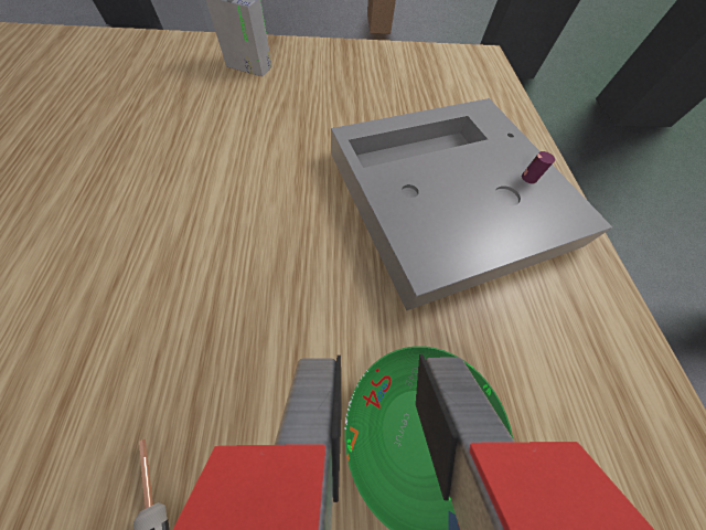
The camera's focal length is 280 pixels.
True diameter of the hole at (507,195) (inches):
0.9 inches
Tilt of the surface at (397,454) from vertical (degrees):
88 deg
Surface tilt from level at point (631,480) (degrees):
0 deg
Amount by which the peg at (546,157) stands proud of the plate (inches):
1.0 inches
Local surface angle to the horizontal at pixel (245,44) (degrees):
90 deg
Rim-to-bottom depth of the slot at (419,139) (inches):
0.8 inches
